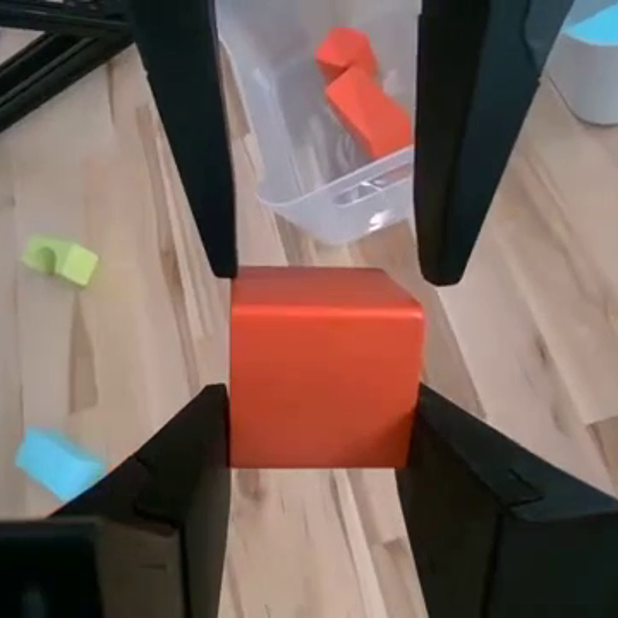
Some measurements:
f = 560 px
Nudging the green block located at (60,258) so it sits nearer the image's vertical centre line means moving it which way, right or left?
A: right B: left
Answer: A: right
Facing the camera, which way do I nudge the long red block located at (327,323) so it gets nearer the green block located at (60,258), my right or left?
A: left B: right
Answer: B: right
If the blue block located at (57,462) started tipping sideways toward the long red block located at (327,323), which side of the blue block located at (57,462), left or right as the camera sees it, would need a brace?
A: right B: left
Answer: A: right
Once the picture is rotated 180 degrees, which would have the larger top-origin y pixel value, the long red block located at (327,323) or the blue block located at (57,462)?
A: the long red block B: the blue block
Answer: A: the long red block
